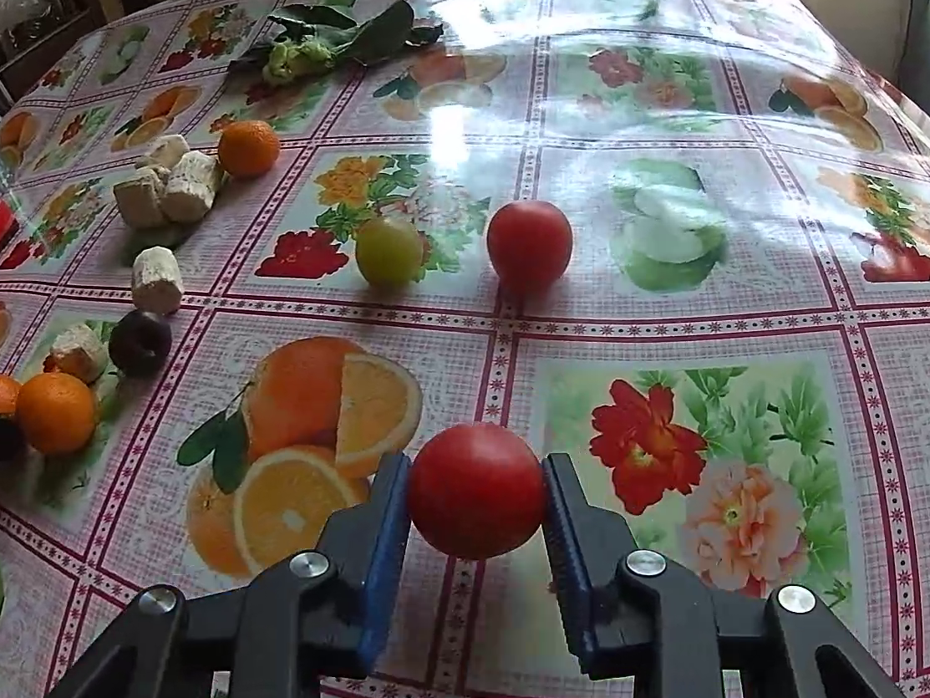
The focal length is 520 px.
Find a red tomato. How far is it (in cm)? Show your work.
Position in the image: (475, 481)
Opposite edges: (409, 491), (544, 491)
Size in the image = 544 - 409 = 135 px
Physical size ≈ 2.8 cm
Distance = focal length * physical size / size in the image = 520 * 2.8 / 135 = 10.8 cm
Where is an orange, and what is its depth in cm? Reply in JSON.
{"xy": [57, 410], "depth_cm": 14.1}
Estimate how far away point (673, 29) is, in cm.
29.9
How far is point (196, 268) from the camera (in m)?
0.22
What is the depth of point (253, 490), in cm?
14.6
